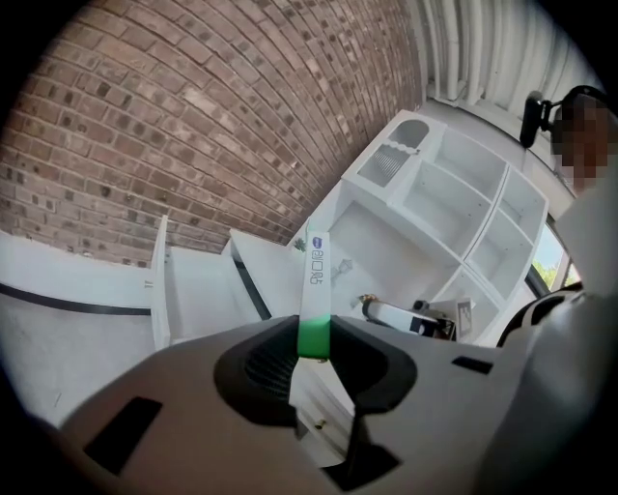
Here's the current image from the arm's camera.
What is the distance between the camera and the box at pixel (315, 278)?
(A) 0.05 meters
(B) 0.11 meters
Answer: (B) 0.11 meters
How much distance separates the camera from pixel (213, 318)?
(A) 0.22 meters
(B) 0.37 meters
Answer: (B) 0.37 meters
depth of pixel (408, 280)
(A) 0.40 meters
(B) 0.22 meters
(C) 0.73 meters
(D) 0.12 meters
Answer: (C) 0.73 meters
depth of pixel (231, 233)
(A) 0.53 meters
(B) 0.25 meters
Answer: (A) 0.53 meters
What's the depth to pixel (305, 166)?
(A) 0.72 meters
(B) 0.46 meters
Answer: (A) 0.72 meters
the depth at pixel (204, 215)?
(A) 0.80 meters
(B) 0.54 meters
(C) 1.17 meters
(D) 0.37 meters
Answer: (B) 0.54 meters
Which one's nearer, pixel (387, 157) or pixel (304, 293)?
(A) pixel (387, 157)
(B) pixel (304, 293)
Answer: (B) pixel (304, 293)
